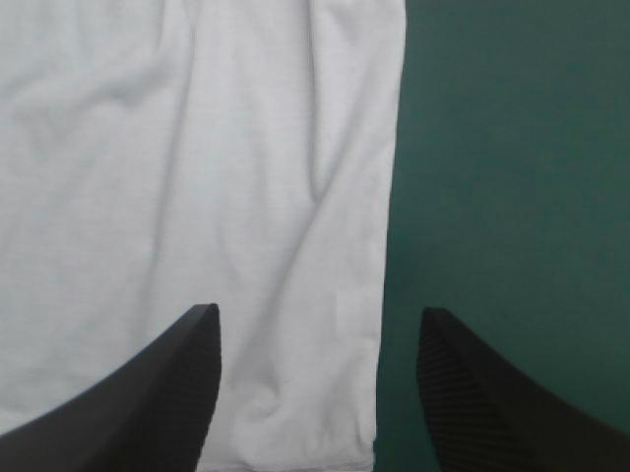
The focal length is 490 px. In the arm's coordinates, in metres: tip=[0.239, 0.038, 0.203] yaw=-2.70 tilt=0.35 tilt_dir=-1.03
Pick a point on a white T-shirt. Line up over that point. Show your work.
White T-shirt: at (198, 147)
Where the gripper would land: (324, 273)
Gap right in the picture ≈ -0.066 m
Gap up in the picture ≈ 0.062 m
Picture right, in the arm's axes = (cos(yaw), sin(yaw)) = (cos(-2.70), sin(-2.70)) = (-0.904, -0.427)
Picture up, in the arm's axes = (-sin(yaw), cos(yaw)) = (0.427, -0.904)
Move = gap right × picture right + gap up × picture up = -0.066 × (-0.904, -0.427) + 0.062 × (0.427, -0.904) = (0.086, -0.028) m
Goal = tip + move = (0.239, 0.038) + (0.086, -0.028) = (0.325, 0.010) m
Distance to move = √(0.086² + (-0.028)²) = 0.090 m
Already lined up (within 0.02 m)? 0.090 ≥ 0.02, so no
